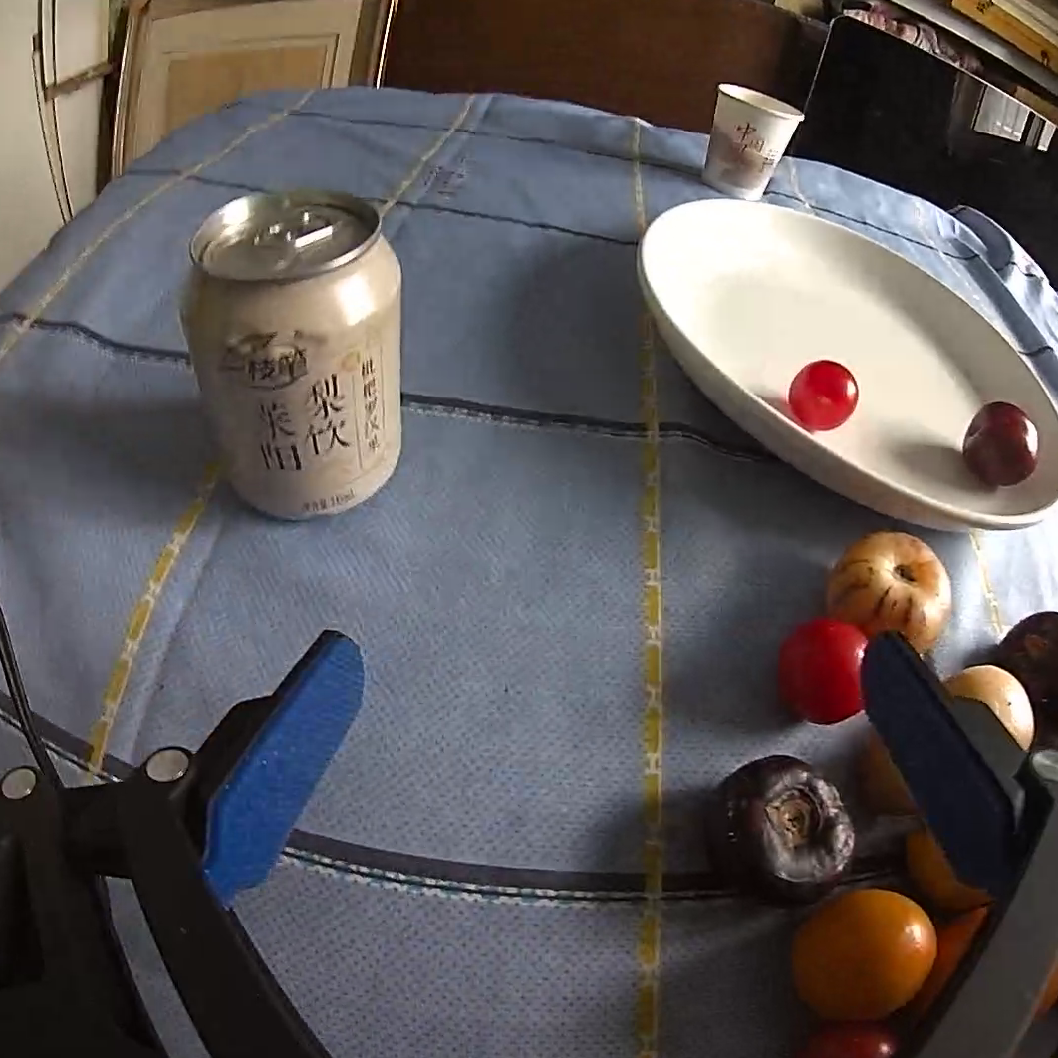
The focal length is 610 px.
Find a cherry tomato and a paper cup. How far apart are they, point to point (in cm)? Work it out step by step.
Cherry tomato: pixel (824, 395), depth: about 24.0 cm
Paper cup: pixel (751, 140), depth: about 42.0 cm
Difference in the image plane: about 22.5 cm
Depth difference = 42.0 - 24.0 = 18.0 cm
Straight-line distance = sqrt(difference in the image plane^2 + depth difference^2) = sqrt(22.5^2 + 18.0^2) = 28.8 cm
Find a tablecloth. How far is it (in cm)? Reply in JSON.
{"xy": [470, 609], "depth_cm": 17.7}
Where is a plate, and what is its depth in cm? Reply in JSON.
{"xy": [719, 280], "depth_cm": 32.4}
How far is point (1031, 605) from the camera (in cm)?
22.9
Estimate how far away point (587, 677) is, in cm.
17.1
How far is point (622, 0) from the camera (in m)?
0.955
